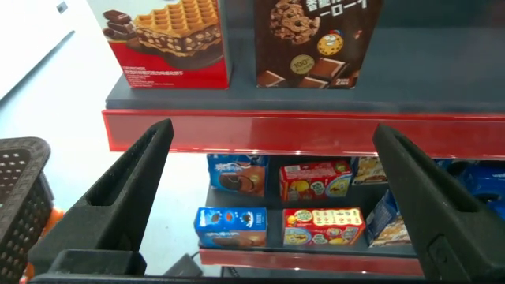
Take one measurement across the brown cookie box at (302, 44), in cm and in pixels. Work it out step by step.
Physical size ≈ 9.1 cm
Edge pixels: (255, 44), (368, 44)
Apparent size = 368 - 255 = 113 px
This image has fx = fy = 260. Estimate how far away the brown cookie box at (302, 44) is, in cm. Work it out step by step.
Depth = focal length × physical size / apparent size = 260 × 9.1 / 113 = 20.9 cm
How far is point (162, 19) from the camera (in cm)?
19.7
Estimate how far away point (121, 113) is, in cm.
23.6
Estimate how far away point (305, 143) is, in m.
0.235
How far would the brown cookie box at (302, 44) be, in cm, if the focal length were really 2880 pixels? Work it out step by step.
Depth = focal length × physical size / apparent size = 2880 × 9.1 / 113 = 231.9 cm
